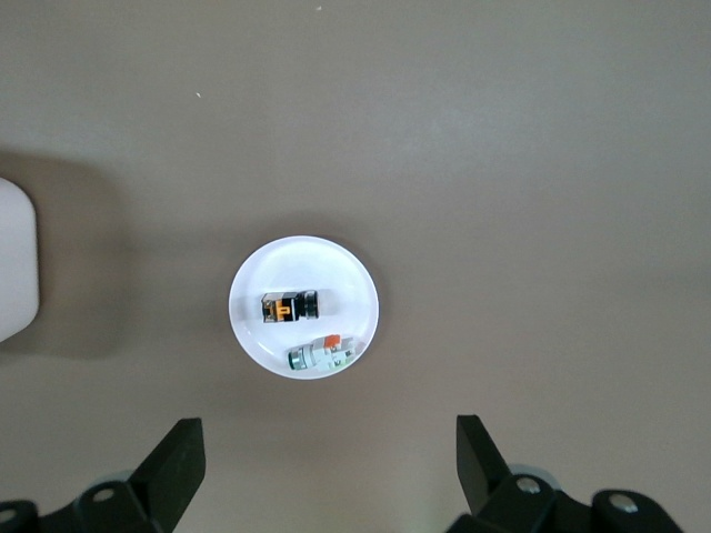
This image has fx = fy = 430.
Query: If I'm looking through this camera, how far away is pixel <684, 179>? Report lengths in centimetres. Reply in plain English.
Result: The distance between the lens and pixel <684, 179> is 50.7 centimeters.
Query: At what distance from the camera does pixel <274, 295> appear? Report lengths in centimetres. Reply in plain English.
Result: Seen from the camera, pixel <274, 295> lies at a depth of 52.4 centimeters.
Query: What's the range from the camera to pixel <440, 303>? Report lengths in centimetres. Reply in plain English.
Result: From where the picture was taken, pixel <440, 303> is about 54.3 centimeters away.
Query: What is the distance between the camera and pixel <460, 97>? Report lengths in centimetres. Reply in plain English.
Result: Pixel <460, 97> is at a depth of 49.1 centimeters.
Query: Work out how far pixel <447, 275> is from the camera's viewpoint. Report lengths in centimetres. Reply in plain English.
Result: From the viewpoint of this photo, pixel <447, 275> is 53.5 centimeters away.
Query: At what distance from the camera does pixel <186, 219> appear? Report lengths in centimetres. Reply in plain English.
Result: The camera is separated from pixel <186, 219> by 52.5 centimeters.
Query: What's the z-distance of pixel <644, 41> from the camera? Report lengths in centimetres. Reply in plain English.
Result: The image puts pixel <644, 41> at a depth of 47.7 centimeters.
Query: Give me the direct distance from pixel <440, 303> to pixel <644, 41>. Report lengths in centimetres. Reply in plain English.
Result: The actual distance between pixel <440, 303> and pixel <644, 41> is close to 37.5 centimeters.
